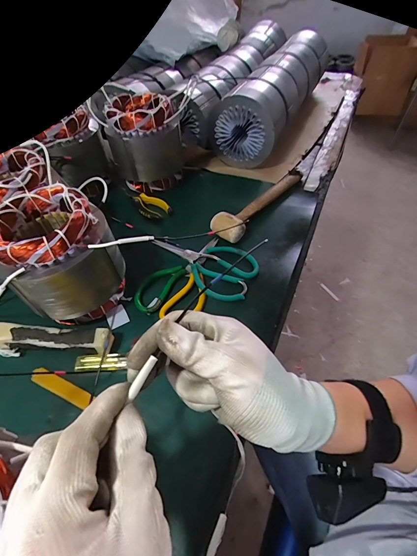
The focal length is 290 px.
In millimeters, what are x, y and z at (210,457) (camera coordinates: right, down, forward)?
(2, 202, 331)

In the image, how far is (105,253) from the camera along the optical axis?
1.313 ft

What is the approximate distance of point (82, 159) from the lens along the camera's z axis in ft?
1.985

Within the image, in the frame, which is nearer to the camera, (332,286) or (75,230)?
(75,230)

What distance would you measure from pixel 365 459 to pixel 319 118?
0.920 m

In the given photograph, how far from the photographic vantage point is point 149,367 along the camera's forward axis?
199mm

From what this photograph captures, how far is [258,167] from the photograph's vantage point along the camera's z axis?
0.753 metres

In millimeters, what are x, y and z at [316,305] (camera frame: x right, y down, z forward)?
(518, 133, 1405)

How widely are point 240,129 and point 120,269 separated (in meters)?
0.428

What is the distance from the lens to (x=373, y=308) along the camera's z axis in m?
1.378

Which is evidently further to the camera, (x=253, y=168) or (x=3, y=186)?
(x=253, y=168)

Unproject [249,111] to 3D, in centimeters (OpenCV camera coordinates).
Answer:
(8.6, -34.9, 62.0)

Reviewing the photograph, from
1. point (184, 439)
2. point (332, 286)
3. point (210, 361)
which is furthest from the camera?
point (332, 286)

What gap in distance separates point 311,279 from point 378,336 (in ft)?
1.348

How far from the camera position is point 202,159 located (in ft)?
2.438

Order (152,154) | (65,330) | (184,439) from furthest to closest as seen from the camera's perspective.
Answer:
(152,154) → (65,330) → (184,439)

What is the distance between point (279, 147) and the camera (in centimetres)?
73.6

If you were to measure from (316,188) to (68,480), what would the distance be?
663 millimetres

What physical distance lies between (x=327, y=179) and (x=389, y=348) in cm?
89.5

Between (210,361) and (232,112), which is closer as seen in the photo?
(210,361)

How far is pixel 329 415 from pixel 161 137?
57.4 centimetres

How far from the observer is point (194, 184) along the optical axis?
0.720 m

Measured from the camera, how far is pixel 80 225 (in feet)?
1.188
